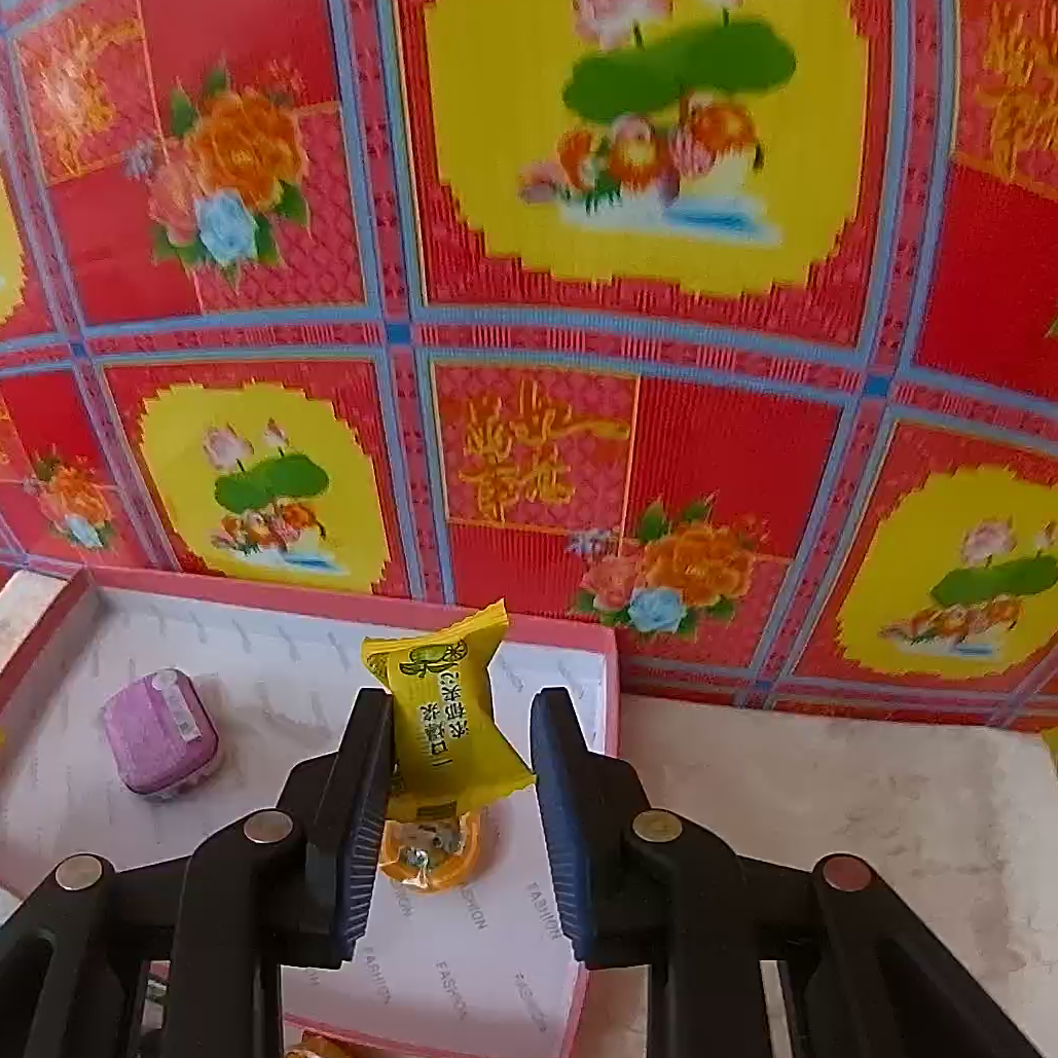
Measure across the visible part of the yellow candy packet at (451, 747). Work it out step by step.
Physical span ≈ 3.6 cm
Opposite edges: (433, 632), (462, 811)
Apparent span = √((462 - 433)² + (811 - 632)²) = 181 px
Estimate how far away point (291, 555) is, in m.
0.268
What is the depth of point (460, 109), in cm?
13.6
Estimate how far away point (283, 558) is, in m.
0.271
